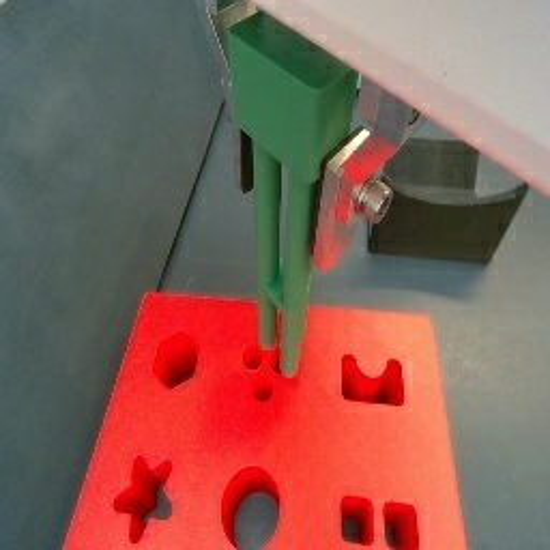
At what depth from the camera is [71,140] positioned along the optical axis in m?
0.309

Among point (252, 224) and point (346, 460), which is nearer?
point (346, 460)

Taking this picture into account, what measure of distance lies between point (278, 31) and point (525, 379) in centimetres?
29.6

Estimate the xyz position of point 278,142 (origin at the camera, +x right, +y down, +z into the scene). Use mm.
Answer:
(3, -35, 115)

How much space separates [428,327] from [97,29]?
0.397m

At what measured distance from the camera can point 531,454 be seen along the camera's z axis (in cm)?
24.9

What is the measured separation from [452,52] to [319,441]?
0.188 metres

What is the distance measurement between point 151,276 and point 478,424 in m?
0.302

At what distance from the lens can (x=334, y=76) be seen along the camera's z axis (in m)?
0.098

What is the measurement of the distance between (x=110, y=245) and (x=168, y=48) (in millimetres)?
236

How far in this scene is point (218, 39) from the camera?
12.1 centimetres

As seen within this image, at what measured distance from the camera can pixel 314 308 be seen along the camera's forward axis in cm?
26.2

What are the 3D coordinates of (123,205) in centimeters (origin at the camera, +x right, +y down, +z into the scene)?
(-14.3, -5.4, 33.1)

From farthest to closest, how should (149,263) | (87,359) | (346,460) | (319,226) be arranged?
(149,263) > (87,359) > (346,460) > (319,226)

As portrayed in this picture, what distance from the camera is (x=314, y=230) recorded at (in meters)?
0.138

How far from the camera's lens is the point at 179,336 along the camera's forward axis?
0.262 m

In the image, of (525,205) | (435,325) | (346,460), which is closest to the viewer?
(346,460)

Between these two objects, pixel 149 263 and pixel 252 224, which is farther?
pixel 252 224

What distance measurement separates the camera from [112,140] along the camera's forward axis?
1.116 feet

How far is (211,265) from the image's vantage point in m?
0.354

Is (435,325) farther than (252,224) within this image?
No

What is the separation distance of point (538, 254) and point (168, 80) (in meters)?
0.439

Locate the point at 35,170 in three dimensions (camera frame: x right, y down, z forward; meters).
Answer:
(-0.195, -0.067, 0.279)
